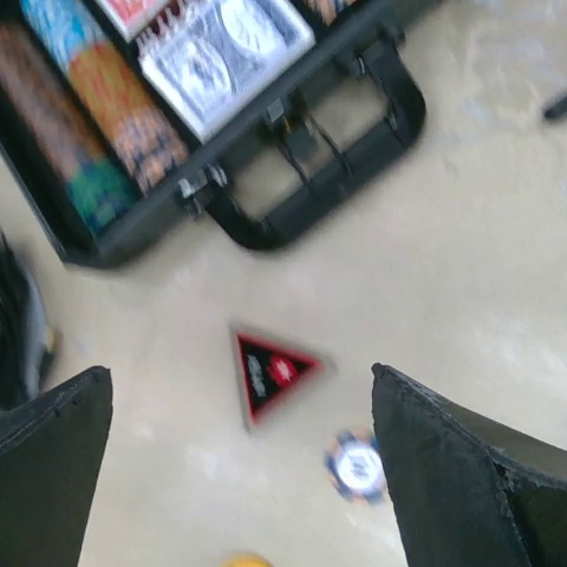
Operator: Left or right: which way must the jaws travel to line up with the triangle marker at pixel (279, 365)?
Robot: right
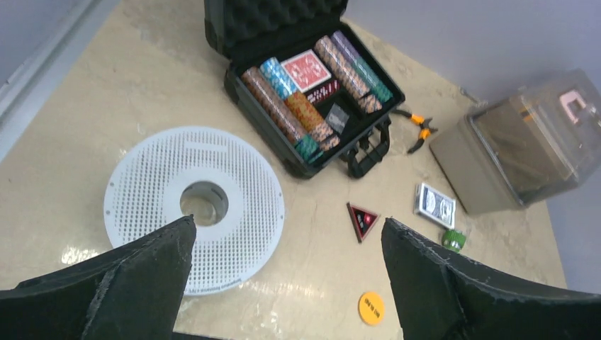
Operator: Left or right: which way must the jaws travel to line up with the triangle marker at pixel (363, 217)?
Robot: right
